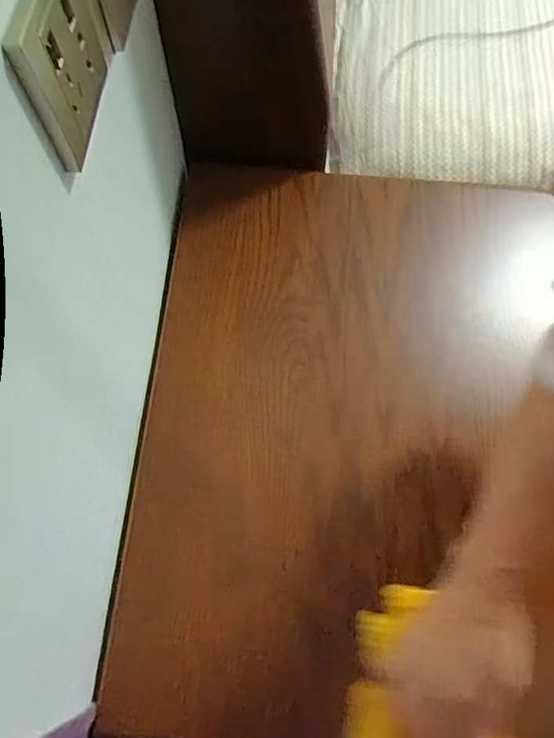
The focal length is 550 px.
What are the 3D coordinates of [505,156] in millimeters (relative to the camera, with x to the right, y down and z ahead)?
(286, -266, 671)

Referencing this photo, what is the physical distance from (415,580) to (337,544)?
0.072m

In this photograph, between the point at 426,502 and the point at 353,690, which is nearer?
the point at 353,690

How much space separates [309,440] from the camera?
51.6cm

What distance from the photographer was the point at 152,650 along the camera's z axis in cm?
45.7

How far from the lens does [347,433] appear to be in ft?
1.712

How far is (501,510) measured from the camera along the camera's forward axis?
0.481m

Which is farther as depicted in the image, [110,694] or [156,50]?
[156,50]

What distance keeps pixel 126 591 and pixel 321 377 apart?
25.7 centimetres

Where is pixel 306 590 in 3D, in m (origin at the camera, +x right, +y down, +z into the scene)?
(0.025, 0.190, 0.477)

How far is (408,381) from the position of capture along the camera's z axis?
1.836ft

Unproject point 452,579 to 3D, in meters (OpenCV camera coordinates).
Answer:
(0.144, 0.172, 0.452)

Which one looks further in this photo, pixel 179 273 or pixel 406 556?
pixel 179 273

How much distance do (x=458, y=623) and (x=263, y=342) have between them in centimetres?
29.7

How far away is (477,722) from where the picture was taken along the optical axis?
39.8 cm

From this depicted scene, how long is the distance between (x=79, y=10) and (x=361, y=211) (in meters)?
0.376

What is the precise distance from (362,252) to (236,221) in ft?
0.474

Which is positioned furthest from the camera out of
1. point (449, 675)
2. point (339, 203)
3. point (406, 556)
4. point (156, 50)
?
point (339, 203)

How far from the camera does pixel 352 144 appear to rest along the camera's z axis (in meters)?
0.683

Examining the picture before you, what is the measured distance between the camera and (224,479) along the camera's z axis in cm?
50.5

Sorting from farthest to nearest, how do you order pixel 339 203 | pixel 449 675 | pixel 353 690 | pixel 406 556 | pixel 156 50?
pixel 339 203
pixel 156 50
pixel 406 556
pixel 353 690
pixel 449 675

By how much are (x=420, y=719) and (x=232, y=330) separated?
1.183 ft

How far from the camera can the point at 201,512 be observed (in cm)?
49.7
